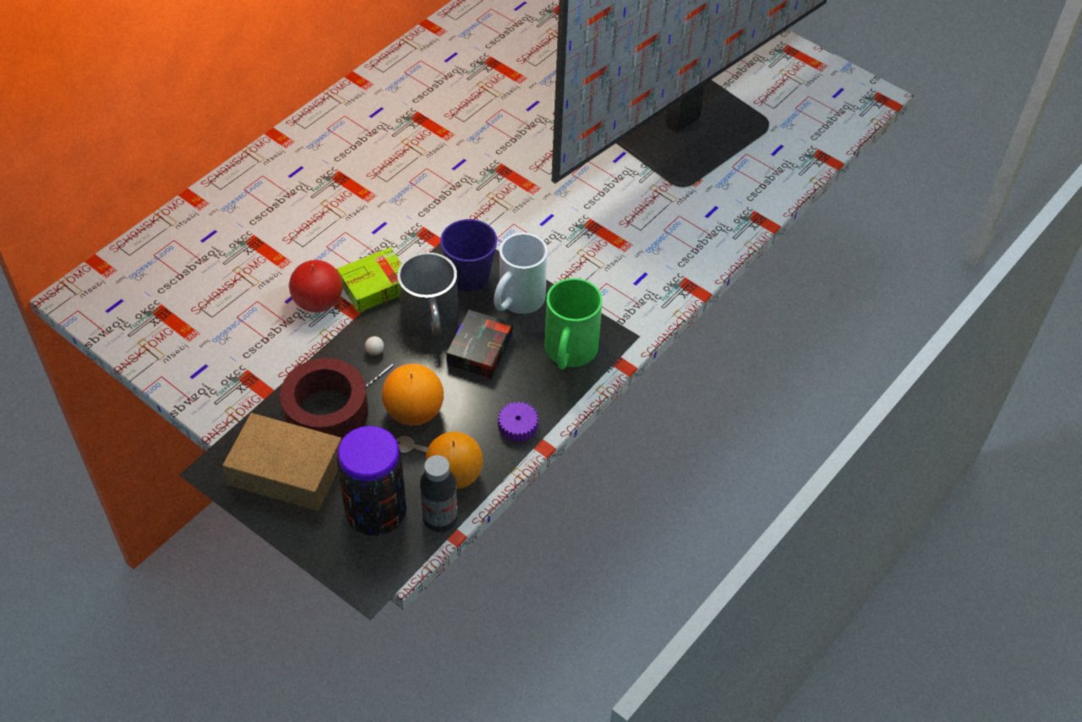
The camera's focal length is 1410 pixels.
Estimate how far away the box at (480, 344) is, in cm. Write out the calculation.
Physical span ≈ 7.3 cm
Endpoints: (456, 333), (502, 355)
Span in pixels = √((502 - 456)² + (355 - 333)²) = 51 px
Depth = focal length × physical span / span in pixels = 1410 × 7.3 / 51 = 201.8 cm
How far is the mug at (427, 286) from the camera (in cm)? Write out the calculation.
Physical span ≈ 11.2 cm
Endpoints: (426, 253), (429, 331)
Span in pixels = √((429 - 426)² + (331 - 253)²) = 78 px
Depth = focal length × physical span / span in pixels = 1410 × 11.2 / 78 = 202.5 cm
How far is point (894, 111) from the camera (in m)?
2.31
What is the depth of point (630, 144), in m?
2.24
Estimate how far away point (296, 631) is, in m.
2.57
